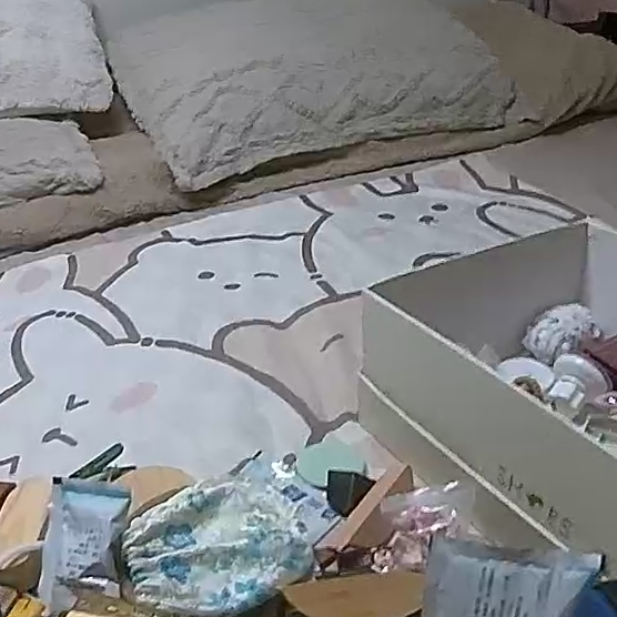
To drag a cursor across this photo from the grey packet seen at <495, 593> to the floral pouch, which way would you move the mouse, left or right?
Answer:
Left
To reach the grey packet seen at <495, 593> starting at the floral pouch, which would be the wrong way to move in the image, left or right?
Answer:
Left
